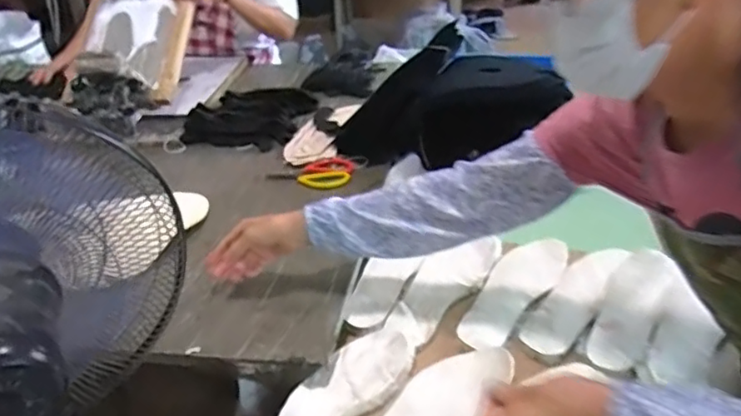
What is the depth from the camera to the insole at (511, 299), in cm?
92.1
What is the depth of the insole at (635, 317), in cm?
86.0
